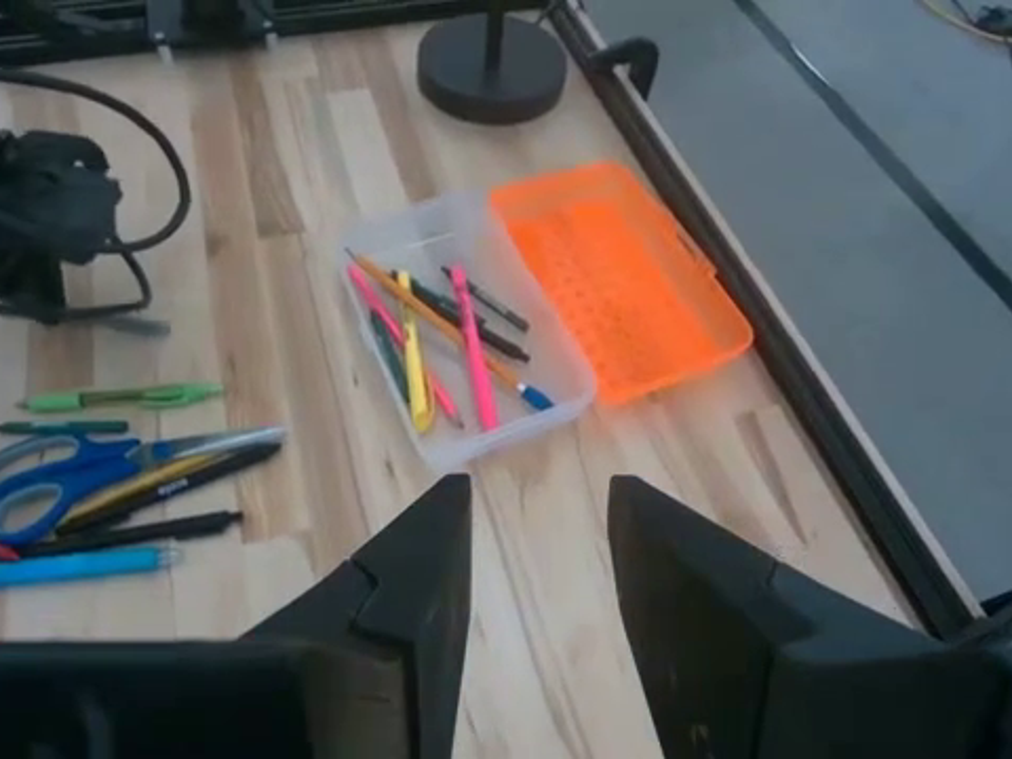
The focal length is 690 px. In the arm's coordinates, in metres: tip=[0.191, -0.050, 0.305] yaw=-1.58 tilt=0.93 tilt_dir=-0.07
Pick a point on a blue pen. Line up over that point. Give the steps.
Blue pen: at (133, 559)
Spot straight below the gripper: (447, 728)
Gap right in the picture ~ -0.193 m
Gap up in the picture ~ 0.089 m
Picture right, in the arm's axes = (cos(yaw), sin(yaw)) = (cos(-1.58), sin(-1.58)) = (-0.009, -1.000)
Picture up, in the arm's axes = (-sin(yaw), cos(yaw)) = (1.000, -0.009)
Move = gap right * picture right + gap up * picture up = -0.193 * (-0.009, -1.000) + 0.089 * (1.000, -0.009) = (0.091, 0.192) m
Target = tip + move = (0.191, -0.050) + (0.091, 0.192) = (0.282, 0.142) m
Length of the move = sqrt(0.091**2 + 0.192**2) = 0.212 m
Lined up before the move (within 0.02 m)? 0.212 >= 0.02, so no
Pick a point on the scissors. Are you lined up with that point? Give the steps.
Scissors: at (64, 481)
Spot straight below the gripper: (447, 728)
Gap right in the picture ~ -0.248 m
Gap up in the picture ~ 0.138 m
Picture right, in the arm's axes = (cos(yaw), sin(yaw)) = (cos(-1.58), sin(-1.58)) = (-0.009, -1.000)
Picture up, in the arm's axes = (-sin(yaw), cos(yaw)) = (1.000, -0.009)
Move = gap right * picture right + gap up * picture up = -0.248 * (-0.009, -1.000) + 0.138 * (1.000, -0.009) = (0.140, 0.247) m
Target = tip + move = (0.191, -0.050) + (0.140, 0.247) = (0.331, 0.197) m
Length of the move = sqrt(0.140**2 + 0.247**2) = 0.284 m
Lined up (within 0.02 m)? 0.284 >= 0.02, so no
